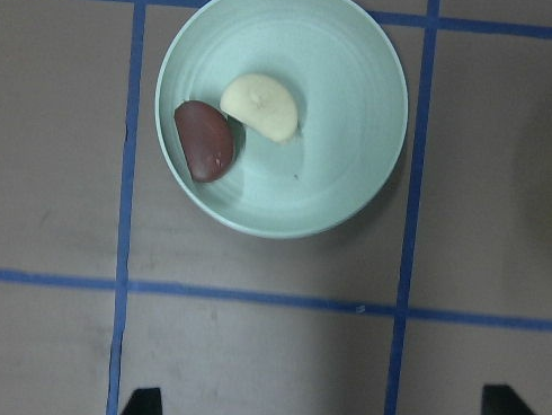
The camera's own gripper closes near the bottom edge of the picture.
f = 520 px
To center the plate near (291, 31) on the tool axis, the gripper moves 0.1 inches to the left and 6.9 inches up.
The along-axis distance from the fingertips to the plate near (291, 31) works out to 11.3 inches.
